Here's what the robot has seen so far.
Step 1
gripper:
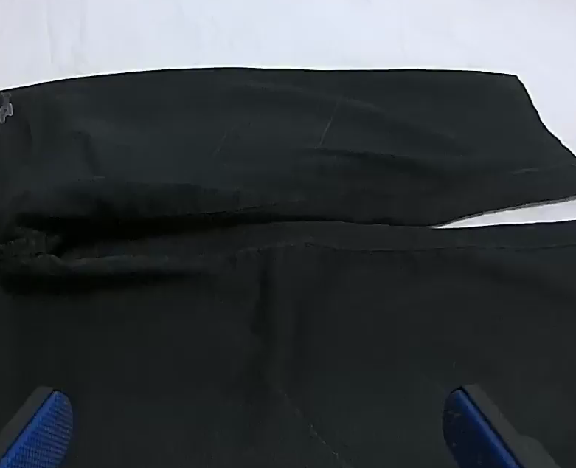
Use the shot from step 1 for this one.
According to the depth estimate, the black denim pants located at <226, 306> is 0.26 metres from the camera.
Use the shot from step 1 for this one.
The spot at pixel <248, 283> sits 0.27 metres from the camera.
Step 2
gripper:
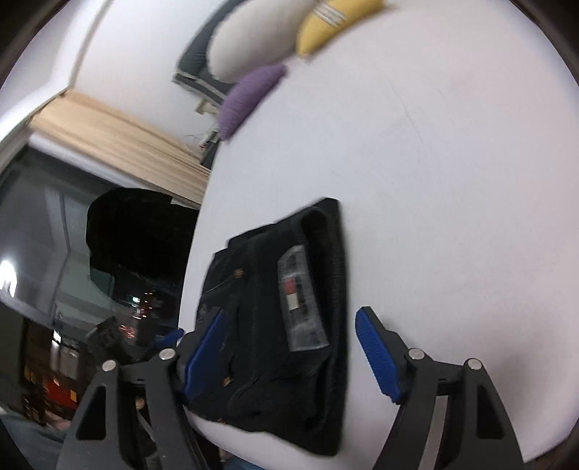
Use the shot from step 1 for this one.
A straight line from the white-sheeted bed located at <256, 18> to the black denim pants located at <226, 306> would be 0.39 metres long.
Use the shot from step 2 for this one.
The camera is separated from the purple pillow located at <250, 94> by 0.71 metres.
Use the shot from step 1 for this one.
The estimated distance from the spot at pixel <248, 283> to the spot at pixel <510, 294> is 0.18 metres.
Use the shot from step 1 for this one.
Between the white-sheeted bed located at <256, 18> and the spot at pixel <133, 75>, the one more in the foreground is the spot at pixel <133, 75>.
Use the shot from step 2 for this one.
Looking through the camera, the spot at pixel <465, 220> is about 0.12 metres away.
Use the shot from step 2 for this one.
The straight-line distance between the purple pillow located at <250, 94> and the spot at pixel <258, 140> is 0.37 metres.
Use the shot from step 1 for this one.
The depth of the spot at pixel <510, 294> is 0.29 metres.
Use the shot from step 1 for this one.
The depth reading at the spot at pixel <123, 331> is 0.24 metres.
